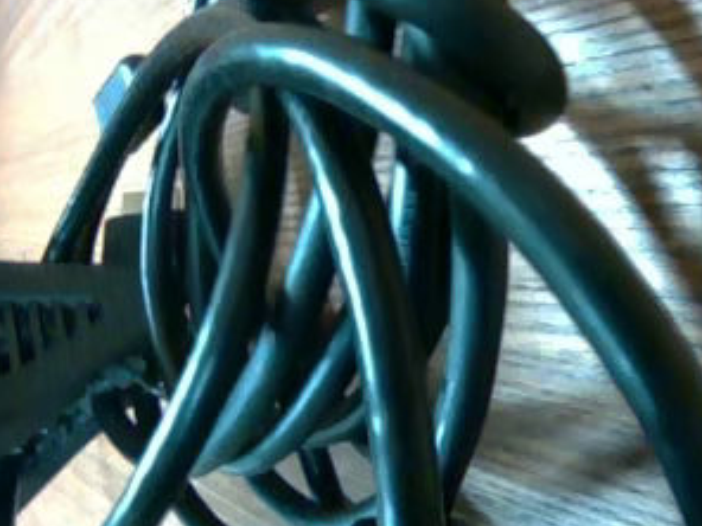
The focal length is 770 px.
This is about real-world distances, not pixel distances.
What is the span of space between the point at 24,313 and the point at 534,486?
0.368 ft

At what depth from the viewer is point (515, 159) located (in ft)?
0.20

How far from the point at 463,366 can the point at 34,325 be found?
4.28 inches

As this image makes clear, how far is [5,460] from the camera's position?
0.16 m

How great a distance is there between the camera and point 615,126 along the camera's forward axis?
0.338ft

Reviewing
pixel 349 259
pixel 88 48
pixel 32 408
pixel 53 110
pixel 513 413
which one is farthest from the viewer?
pixel 53 110

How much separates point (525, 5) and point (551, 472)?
7.2 cm

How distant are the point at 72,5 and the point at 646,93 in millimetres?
291

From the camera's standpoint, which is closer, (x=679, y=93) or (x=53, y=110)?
(x=679, y=93)

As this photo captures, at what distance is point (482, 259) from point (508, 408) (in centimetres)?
4.5

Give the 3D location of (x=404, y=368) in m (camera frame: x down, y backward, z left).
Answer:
(0.011, -0.077, -0.006)

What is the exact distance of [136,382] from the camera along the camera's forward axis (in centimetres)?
17.0

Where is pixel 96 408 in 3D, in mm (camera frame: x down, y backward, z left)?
(31, -169, 54)

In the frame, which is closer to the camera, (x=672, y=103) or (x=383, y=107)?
(x=383, y=107)

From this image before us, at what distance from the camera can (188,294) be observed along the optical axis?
0.16 metres

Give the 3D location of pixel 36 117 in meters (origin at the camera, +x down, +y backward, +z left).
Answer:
(-0.071, -0.388, 0.151)

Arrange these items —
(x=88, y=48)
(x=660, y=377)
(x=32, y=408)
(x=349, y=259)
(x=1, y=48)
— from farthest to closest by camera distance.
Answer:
(x=1, y=48)
(x=88, y=48)
(x=32, y=408)
(x=349, y=259)
(x=660, y=377)

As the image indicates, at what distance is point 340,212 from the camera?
81 millimetres

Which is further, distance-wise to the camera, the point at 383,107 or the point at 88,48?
the point at 88,48

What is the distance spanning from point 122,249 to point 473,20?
0.13 m

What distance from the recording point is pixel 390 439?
7.5cm

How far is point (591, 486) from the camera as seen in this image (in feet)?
0.35

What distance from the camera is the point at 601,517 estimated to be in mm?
106
